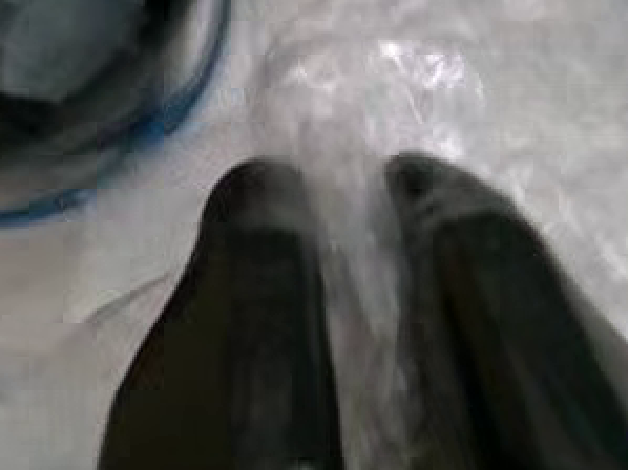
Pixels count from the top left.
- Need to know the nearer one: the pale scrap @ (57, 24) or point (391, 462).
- Closer: point (391, 462)
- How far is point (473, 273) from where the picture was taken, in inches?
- About 2.7in from the camera.
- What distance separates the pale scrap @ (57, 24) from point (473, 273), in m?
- The distance is about 0.695m.
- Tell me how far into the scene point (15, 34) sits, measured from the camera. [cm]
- 69.4cm or so.
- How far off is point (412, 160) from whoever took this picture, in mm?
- Its depth is about 88mm.
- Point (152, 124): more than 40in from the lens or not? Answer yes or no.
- No.
